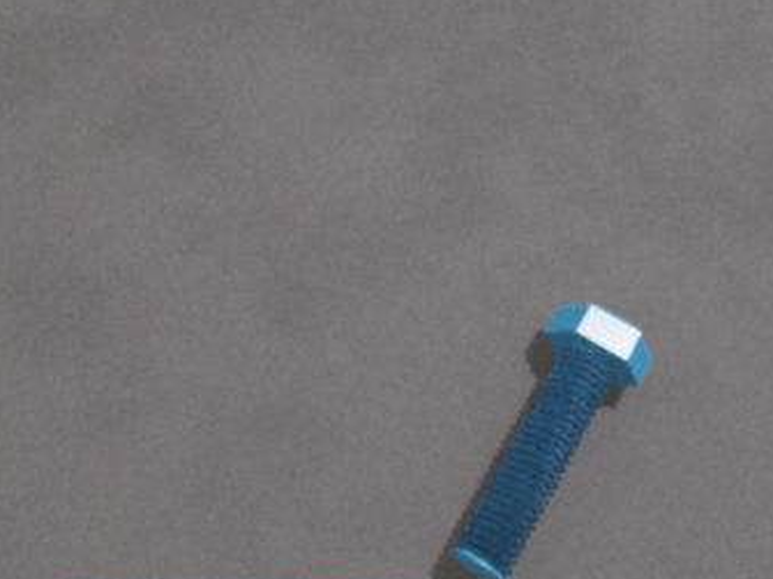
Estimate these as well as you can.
how far do the fingers have to go forward to get to the bolt About 8.6 centimeters
With respect to the gripper, is the bolt located on the left or on the right? Right
Estimate the distance from the fingertips to the surface at (494, 84). About 17.4 centimeters
Teleop check: in the wrist view, should I jog up or down to line up with the bolt, and how far? 7.2 centimeters down
Measure how far the surface at (351, 570) sits above or below the gripper's centerline in the wrist view. 9.9 centimeters down
What depth would a depth sensor at the camera report for the surface at (351, 570)? About 21.2 centimeters
